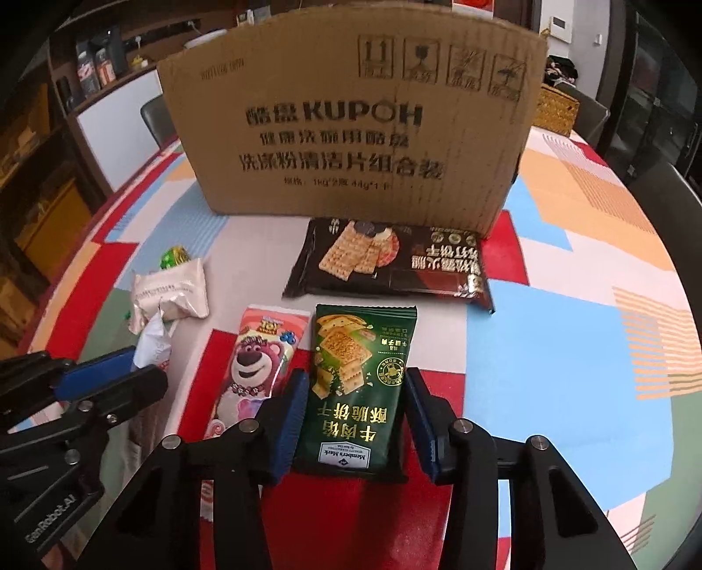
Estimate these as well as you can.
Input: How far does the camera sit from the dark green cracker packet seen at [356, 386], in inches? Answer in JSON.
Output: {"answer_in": 4.2}
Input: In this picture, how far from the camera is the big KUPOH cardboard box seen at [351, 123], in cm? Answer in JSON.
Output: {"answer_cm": 12.6}
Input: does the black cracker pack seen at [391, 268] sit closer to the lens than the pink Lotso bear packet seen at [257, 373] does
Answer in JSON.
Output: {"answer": false}
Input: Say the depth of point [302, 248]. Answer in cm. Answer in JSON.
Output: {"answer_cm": 17.8}
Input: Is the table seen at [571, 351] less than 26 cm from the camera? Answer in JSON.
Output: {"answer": true}
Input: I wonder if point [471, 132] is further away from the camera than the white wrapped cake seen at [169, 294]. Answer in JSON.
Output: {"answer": false}
